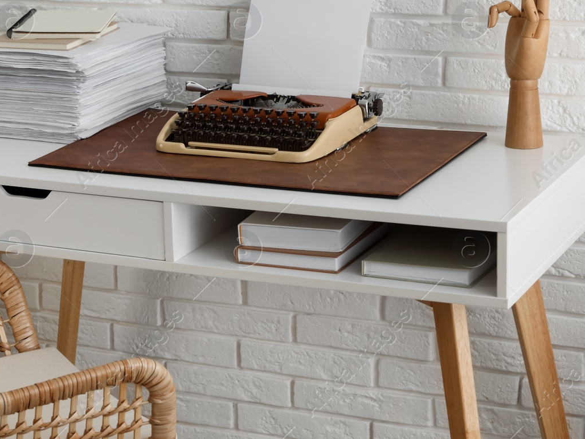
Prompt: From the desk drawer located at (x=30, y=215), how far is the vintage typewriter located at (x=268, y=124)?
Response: 0.36 metres.

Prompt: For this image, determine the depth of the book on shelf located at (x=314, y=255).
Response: 1.97 metres.

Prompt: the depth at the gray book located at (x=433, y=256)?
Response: 1.95 metres.

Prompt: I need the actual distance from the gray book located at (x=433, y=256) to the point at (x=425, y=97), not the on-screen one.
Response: 0.45 metres.

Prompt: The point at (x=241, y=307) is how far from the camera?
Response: 2.56 metres.

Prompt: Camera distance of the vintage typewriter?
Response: 2.11 metres.

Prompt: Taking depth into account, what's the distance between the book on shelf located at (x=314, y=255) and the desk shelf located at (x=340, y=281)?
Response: 0.05 metres.

